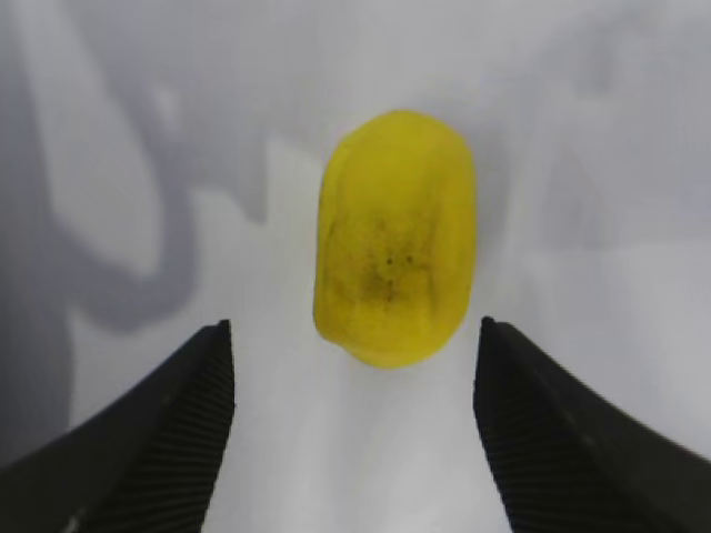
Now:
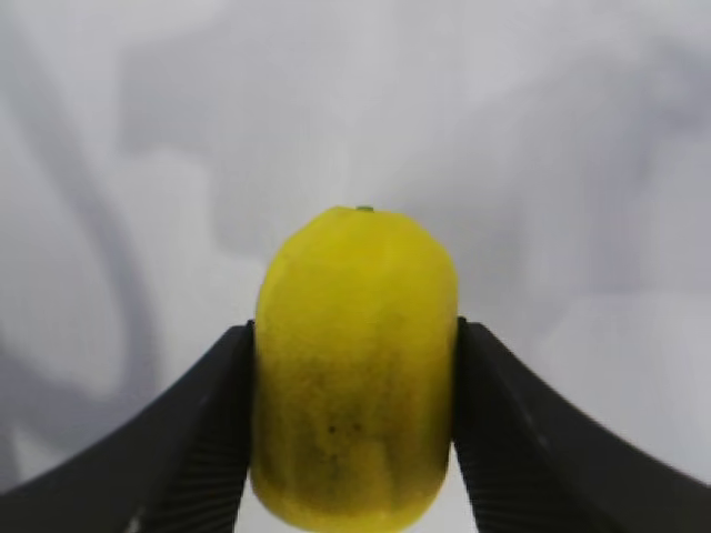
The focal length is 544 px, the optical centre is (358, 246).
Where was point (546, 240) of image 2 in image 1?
[558, 132]
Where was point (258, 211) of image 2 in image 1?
[300, 92]
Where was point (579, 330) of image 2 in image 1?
[581, 213]
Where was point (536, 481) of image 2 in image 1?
on the gripper
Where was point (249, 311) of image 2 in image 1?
[288, 185]
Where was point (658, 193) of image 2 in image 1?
[657, 95]
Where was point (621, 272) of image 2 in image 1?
[620, 164]
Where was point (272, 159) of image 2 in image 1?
[315, 43]
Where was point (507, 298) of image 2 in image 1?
[521, 182]
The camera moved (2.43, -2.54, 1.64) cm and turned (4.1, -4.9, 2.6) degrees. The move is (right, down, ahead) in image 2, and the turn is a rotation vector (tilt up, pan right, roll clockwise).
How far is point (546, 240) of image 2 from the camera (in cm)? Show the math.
In image 1: (558, 132)
Lens distortion: small
Corrected for the turn = (558, 132) rotated by (-4.1, 4.9, -2.6) degrees = (605, 159)
Parallax in y = 159 − 240 = -81 px
Pixels from centre = 159 − 246 = -87 px
Depth = (focal length × move down − pixels from centre × move ahead) / parallax = (544 × (-2.54) − (-87) × 1.64) / (-81) = (-1381.76 − (-142.68)) / (-81) = -1239.08 / (-81) = 15.3 cm
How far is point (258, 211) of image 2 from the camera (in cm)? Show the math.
In image 1: (300, 92)
Lens distortion: small
Corrected for the turn = (300, 92) rotated by (-4.1, 4.9, -2.6) degrees = (341, 136)
Parallax in x = 341 − 258 = 83 px
Pixels from centre = 341 − 358 = -17 px
Depth = (focal length × move right − pixels from centre × move ahead) / parallax = (544 × 2.43 − (-17) × 1.64) / 83 = (1321.92 − (-27.88)) / 83 = 1349.8 / 83 = 16.3 cm
